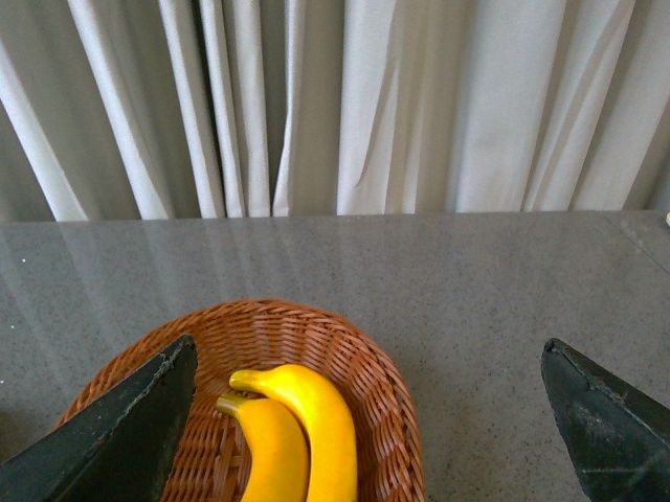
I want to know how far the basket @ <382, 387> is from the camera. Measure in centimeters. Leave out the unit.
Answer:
29.9
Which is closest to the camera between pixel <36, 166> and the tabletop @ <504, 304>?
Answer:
tabletop @ <504, 304>
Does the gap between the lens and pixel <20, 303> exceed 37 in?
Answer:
no
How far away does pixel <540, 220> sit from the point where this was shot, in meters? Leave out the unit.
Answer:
0.641
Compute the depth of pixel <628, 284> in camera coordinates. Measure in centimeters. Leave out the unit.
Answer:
50.2
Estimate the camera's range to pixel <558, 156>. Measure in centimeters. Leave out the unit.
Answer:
58.7
